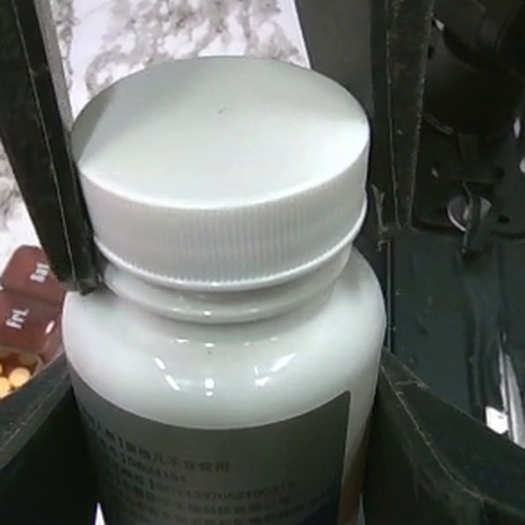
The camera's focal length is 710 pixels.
<question>Measure the width of the white ribbed cap from the image. No need to be exact. Tell me briefly.</question>
<answer>The white ribbed cap measures 34 mm across.</answer>
<question>distance from camera to the white ribbed cap? No need to be exact. Tell me briefly.</question>
<answer>Relative to the camera, the white ribbed cap sits at a depth of 83 mm.</answer>
<question>Say the depth of the pill bottle seen at <225, 349>. No need to be exact. Tell me briefly.</question>
<answer>In camera coordinates, the pill bottle seen at <225, 349> has a depth of 91 mm.</answer>
